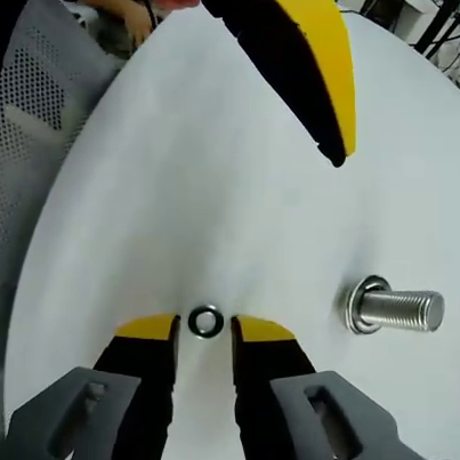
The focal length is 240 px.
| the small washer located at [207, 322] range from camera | 4.8 inches |
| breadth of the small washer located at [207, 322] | 0.7 inches |
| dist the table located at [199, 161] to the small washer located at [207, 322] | 3.7 inches |
